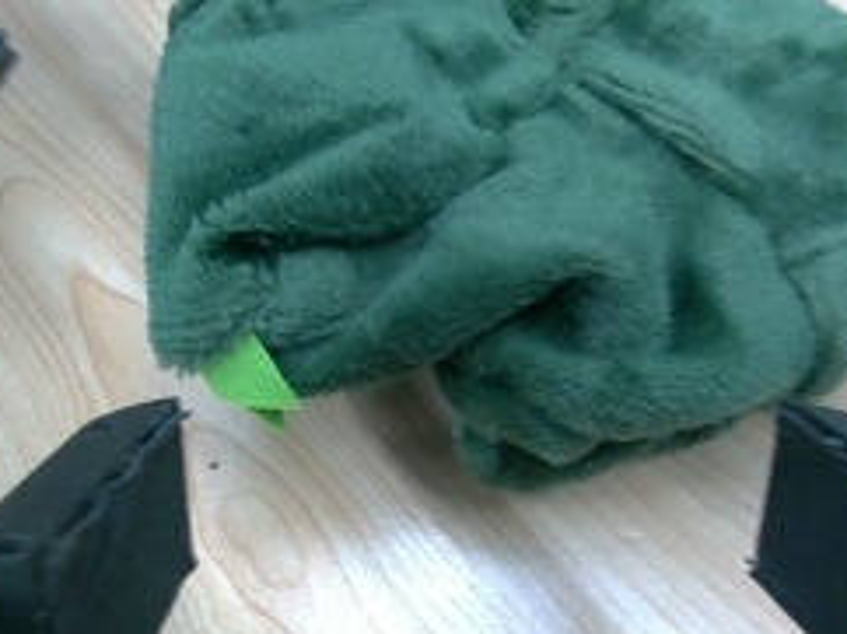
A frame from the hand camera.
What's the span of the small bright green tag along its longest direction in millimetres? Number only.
14
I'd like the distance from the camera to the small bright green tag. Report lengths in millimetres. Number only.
126
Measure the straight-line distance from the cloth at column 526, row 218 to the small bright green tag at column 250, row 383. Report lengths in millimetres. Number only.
54
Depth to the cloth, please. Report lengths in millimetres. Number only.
128
